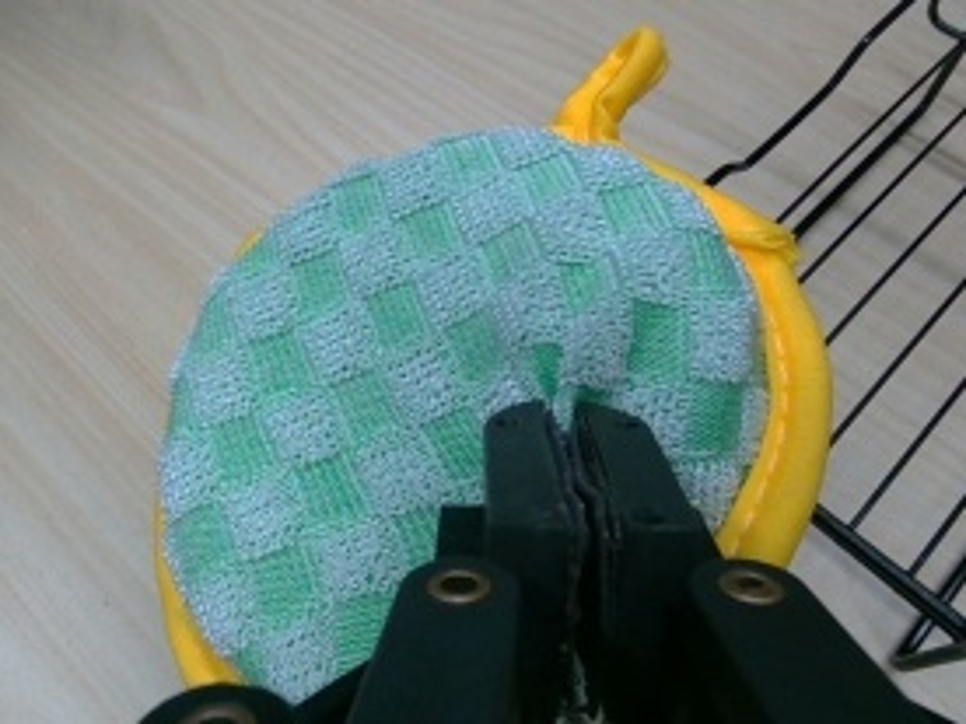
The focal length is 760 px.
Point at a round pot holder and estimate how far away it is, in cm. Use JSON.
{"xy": [512, 267], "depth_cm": 11.3}
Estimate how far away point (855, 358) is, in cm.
25.6
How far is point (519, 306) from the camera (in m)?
0.11
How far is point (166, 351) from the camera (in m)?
0.26
